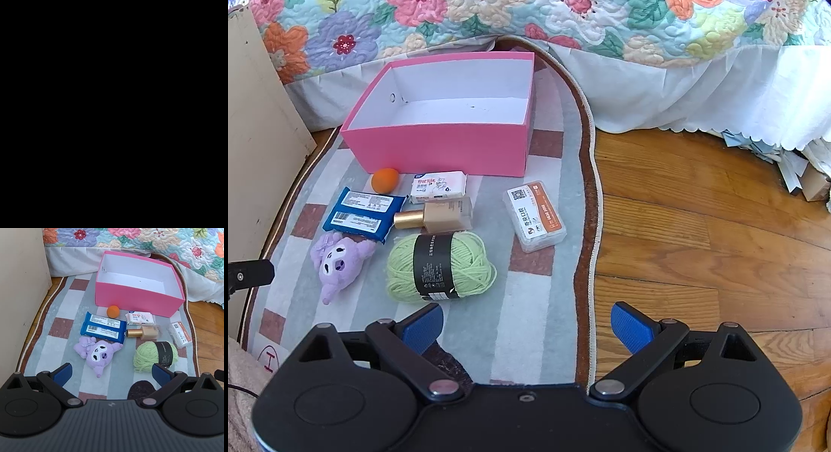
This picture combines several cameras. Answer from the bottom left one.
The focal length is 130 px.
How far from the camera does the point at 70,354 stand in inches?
13.57

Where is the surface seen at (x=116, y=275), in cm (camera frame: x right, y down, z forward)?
(2.1, -27.6, 50.5)

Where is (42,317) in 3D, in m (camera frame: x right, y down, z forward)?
(-0.233, -0.075, 0.385)

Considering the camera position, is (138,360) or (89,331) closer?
(138,360)

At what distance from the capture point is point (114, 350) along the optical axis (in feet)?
1.045

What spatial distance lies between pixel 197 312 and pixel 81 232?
60.2 centimetres

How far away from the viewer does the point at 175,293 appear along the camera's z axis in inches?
15.40

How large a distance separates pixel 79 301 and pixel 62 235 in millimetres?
280

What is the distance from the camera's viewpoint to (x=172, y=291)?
0.411m

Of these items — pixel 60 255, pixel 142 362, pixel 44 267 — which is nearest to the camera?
pixel 142 362

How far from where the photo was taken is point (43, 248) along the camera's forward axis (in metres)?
0.311

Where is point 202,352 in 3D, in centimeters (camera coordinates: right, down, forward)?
(34.1, 5.1, 39.9)

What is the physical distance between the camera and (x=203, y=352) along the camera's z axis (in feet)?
1.317

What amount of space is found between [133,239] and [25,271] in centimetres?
41.0

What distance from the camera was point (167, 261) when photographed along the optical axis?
433 mm

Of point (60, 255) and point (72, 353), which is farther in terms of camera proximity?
point (60, 255)

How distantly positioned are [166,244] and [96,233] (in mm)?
276

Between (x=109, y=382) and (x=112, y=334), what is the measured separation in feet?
0.411

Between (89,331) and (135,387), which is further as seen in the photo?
(89,331)

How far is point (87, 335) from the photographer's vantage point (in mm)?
352

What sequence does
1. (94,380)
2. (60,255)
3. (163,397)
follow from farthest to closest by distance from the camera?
(60,255)
(94,380)
(163,397)

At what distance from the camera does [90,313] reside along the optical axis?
1.353 ft

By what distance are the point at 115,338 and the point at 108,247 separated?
1.280ft
